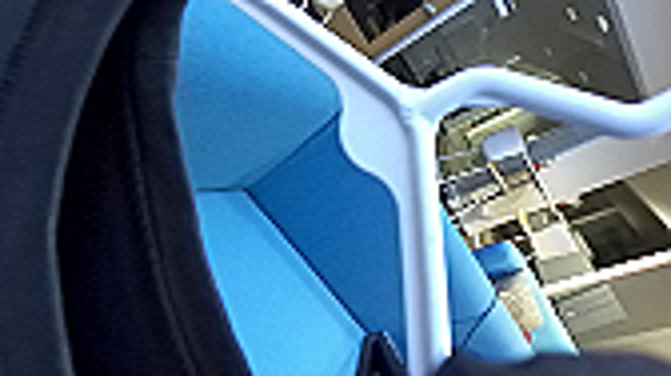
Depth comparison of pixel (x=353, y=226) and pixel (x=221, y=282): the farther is pixel (x=353, y=226).
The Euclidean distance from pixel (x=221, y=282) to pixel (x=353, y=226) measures 31 centimeters.
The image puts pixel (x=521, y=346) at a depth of 96 centimeters.
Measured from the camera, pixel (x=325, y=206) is 80 centimeters away.
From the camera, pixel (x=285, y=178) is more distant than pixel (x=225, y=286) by 14 centimeters.
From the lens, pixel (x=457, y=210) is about 381 centimeters away.
